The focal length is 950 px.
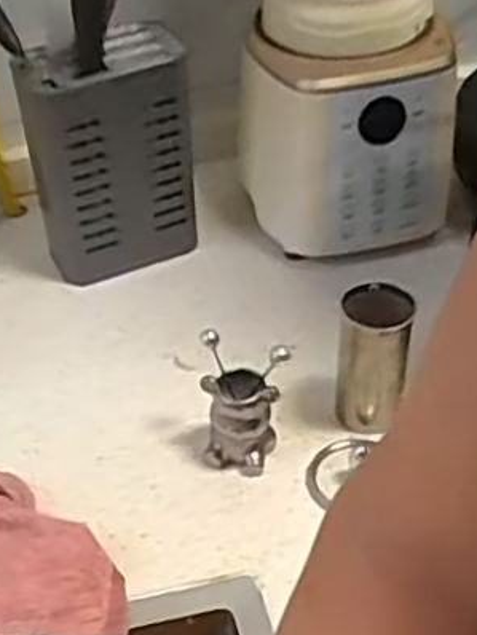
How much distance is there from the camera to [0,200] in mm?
1057

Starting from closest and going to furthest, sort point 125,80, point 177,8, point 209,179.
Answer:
1. point 125,80
2. point 177,8
3. point 209,179

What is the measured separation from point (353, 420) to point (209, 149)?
0.430 m

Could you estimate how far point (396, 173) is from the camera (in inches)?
35.54

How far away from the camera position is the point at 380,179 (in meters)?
0.900

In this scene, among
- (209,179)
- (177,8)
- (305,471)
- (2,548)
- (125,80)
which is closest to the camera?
(2,548)

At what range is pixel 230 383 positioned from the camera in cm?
75.0

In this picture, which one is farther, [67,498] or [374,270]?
[374,270]

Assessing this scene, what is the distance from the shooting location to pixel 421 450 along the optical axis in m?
0.358

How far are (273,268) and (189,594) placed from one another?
0.371m

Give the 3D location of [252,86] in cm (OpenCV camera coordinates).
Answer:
(1.2, -21.6, 93.5)

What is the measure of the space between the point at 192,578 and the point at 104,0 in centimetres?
49.2

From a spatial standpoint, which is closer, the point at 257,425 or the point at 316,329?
the point at 257,425

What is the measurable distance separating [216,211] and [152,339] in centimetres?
32.2

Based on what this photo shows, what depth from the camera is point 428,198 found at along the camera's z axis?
933 millimetres

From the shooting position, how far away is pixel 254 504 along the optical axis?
2.449ft

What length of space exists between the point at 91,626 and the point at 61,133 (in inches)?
16.94

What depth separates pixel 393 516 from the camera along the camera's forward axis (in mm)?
360

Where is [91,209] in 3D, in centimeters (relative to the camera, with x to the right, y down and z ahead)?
(-13.9, -10.1, 91.2)

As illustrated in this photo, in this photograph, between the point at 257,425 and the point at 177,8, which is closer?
the point at 257,425

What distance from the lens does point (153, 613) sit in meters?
0.686

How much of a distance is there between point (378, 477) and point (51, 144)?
1.873 feet

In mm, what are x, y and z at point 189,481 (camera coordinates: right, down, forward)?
(-40, 133, 766)
